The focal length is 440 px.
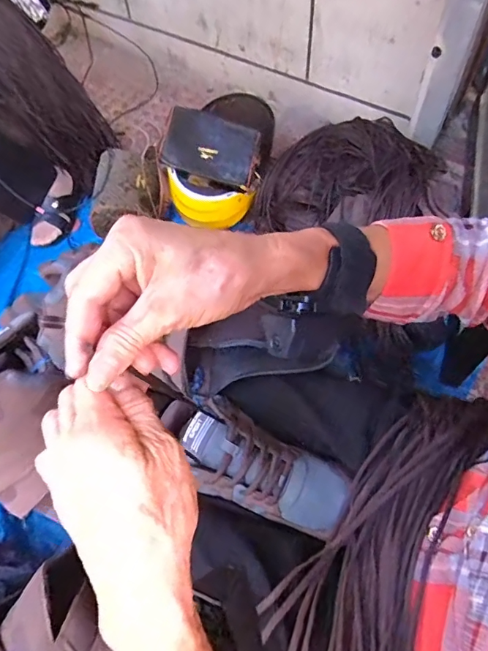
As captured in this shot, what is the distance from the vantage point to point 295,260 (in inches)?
9.59

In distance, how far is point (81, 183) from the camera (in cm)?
120.7

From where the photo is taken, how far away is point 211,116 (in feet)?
3.388

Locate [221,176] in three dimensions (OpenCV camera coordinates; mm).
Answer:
(-47, -355, 1031)

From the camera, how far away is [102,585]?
0.750ft

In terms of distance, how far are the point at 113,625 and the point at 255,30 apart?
1.419 metres

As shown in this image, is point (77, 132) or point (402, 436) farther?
point (77, 132)

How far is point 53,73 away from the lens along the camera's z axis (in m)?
1.052

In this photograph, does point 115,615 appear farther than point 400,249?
No

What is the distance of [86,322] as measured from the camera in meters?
0.231

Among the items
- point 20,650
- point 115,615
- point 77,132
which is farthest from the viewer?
point 77,132

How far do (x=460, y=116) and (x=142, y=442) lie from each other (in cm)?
158.6

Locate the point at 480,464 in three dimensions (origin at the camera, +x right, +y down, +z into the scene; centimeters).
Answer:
(22.2, 12.8, 39.8)

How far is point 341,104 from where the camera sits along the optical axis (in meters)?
1.298

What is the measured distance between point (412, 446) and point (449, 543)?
0.093 meters

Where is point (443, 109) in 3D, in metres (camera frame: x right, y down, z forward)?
(0.570, -0.617, 1.165)

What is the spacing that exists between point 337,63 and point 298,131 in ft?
1.075

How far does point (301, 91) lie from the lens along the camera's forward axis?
1331 mm

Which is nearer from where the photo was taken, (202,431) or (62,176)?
(202,431)

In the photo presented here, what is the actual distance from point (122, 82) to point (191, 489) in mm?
1625

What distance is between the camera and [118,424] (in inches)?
9.05

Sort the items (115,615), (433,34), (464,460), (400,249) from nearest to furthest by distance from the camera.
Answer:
(115,615)
(400,249)
(464,460)
(433,34)

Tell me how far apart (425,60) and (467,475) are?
1088 millimetres
